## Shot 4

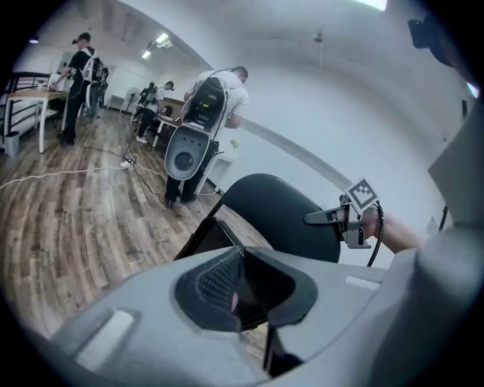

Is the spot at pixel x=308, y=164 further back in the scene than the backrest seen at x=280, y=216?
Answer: Yep
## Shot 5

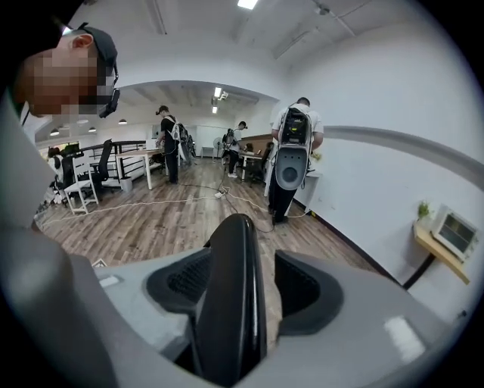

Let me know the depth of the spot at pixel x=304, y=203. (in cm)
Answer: About 205 centimetres.
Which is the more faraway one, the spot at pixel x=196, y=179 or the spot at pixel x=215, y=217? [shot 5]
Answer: The spot at pixel x=196, y=179 is the more distant one.
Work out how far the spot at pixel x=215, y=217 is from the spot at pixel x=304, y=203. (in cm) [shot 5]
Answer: Looks like 165 centimetres.
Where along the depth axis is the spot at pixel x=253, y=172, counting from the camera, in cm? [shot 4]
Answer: Maybe 204 centimetres.
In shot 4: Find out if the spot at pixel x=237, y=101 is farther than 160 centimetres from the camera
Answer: Nope
